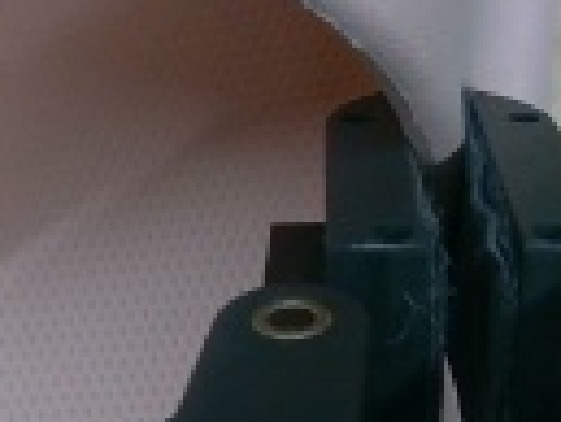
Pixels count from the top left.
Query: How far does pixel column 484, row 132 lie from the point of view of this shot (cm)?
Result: 10.3 cm
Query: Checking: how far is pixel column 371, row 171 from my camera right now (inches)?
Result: 3.9 in
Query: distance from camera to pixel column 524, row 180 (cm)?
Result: 9.2 cm
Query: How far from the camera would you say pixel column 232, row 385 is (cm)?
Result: 7.1 cm
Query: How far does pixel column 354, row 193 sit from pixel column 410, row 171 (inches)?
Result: 0.3 in
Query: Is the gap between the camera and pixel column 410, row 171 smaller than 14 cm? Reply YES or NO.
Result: YES
